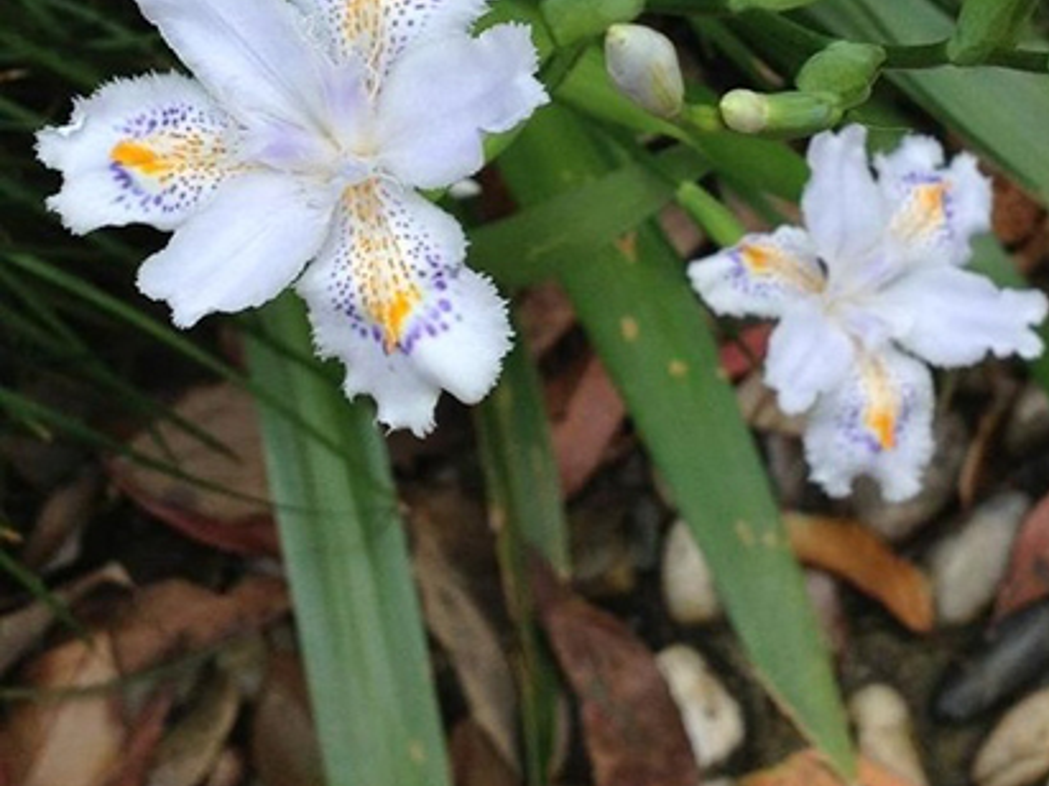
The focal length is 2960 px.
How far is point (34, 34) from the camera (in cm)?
39.8
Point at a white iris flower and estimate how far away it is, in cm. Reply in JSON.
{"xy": [320, 136], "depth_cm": 33.4}
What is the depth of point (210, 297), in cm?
32.6
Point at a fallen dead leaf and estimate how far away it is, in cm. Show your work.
Location: (463, 631)
Edge pixels: (409, 493), (519, 764)
Apparent size = sqrt((519 - 409)^2 + (764 - 493)^2) = 292 px
Actual size: about 4.2 cm
Depth = focal length * actual size / apparent size = 2960 * 4.2 / 292 = 42.6 cm
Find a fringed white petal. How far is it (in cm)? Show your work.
Location: (404, 307)
Edge pixels: (350, 187), (432, 422)
Apparent size = sqrt((432 - 350)^2 + (422 - 187)^2) = 249 px
Actual size: about 2.8 cm
Depth = focal length * actual size / apparent size = 2960 * 2.8 / 249 = 33.3 cm
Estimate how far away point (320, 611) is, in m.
0.39
